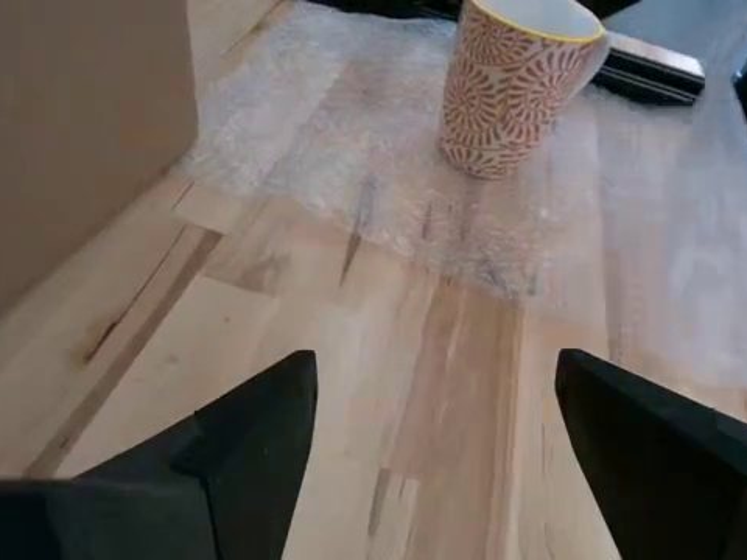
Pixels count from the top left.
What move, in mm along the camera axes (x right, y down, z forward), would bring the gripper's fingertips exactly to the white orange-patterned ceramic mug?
(68, -157, 189)
